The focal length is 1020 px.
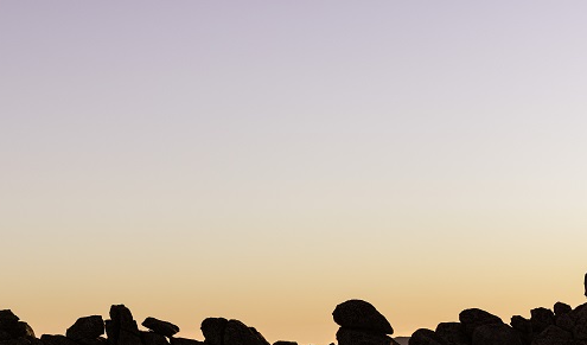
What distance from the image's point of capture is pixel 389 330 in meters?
70.9

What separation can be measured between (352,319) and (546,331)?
51.0 ft

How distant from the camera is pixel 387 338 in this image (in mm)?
70084

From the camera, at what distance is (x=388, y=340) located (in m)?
69.6

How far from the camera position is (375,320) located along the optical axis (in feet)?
232

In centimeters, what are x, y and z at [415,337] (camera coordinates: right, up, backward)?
(802, -1082, -6674)

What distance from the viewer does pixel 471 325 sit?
228ft

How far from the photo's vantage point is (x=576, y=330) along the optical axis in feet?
189

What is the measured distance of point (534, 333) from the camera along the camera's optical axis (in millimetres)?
65461

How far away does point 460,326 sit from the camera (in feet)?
228

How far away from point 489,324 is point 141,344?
1074 inches

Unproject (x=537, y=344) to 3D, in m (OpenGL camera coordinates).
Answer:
(14.04, -9.89, -58.23)

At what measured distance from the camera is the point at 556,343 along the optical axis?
189 feet

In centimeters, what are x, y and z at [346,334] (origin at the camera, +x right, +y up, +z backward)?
(364, -1110, -6955)
